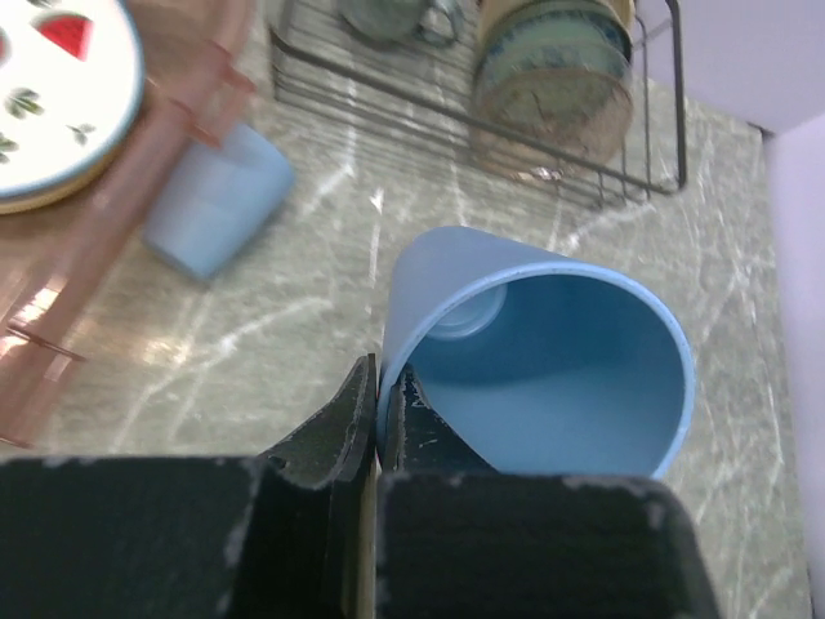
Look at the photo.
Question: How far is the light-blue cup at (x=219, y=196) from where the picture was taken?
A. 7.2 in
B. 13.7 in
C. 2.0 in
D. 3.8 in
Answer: B. 13.7 in

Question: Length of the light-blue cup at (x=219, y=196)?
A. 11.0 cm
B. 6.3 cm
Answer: A. 11.0 cm

